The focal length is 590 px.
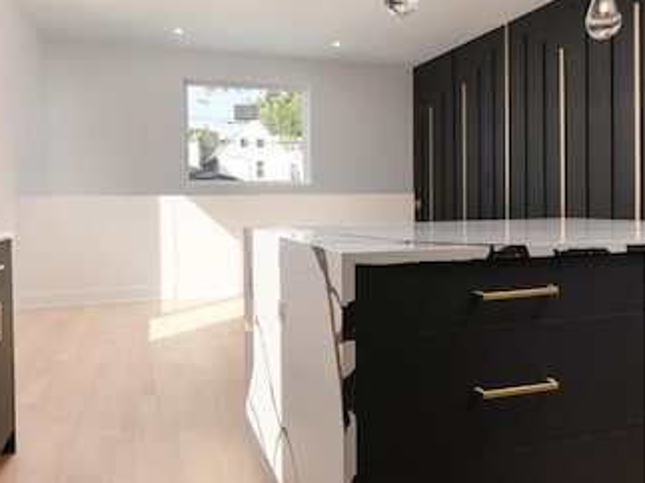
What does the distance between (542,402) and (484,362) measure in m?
0.18

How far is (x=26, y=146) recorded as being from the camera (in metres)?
5.12

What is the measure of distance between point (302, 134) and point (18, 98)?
3242 millimetres

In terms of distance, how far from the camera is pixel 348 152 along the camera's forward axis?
23.6ft

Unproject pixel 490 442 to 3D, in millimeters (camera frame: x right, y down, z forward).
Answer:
(350, 415, 1238)

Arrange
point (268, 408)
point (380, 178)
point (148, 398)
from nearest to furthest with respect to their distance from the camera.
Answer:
point (268, 408)
point (148, 398)
point (380, 178)

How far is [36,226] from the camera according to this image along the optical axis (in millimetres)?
5024

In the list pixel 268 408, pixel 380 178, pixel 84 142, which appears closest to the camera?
pixel 268 408

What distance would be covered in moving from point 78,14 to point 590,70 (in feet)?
14.4

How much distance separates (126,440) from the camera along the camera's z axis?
2257 mm

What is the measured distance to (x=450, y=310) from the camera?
1.18 m

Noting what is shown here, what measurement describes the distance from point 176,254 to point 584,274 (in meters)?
4.67

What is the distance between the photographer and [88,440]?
88.8 inches

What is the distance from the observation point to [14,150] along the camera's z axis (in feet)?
15.3

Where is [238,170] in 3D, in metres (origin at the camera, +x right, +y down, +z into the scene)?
(-0.98, -0.84, 6.81)

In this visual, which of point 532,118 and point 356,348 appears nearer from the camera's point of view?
point 356,348

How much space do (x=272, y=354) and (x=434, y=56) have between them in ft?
19.1

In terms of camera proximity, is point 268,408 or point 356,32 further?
point 356,32

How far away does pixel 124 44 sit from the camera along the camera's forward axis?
617 centimetres

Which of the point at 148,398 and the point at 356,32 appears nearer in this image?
the point at 148,398

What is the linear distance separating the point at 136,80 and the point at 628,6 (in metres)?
4.72

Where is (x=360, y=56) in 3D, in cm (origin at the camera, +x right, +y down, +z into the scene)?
(45, -218, 677)

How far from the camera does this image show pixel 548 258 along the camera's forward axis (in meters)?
1.26
